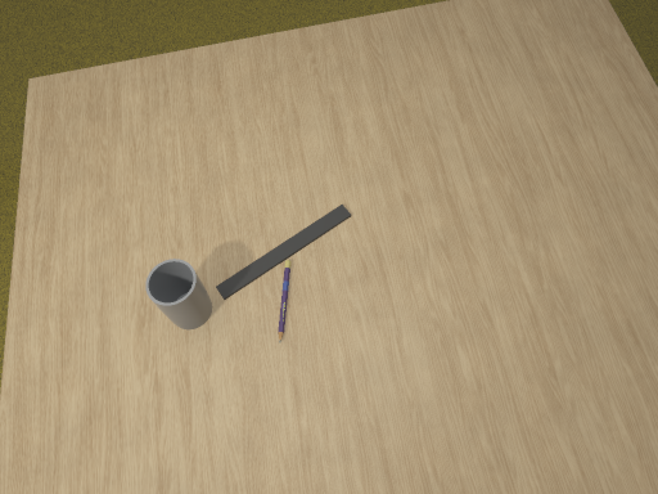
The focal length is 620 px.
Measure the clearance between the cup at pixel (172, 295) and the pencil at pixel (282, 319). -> about 4 inches
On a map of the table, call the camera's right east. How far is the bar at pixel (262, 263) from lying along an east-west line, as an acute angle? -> about 35 degrees
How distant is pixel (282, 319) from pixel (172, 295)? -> about 7 inches
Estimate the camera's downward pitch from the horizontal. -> about 62 degrees
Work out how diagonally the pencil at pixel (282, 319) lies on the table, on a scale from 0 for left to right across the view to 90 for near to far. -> about 87 degrees
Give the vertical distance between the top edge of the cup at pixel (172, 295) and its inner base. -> about 4 inches
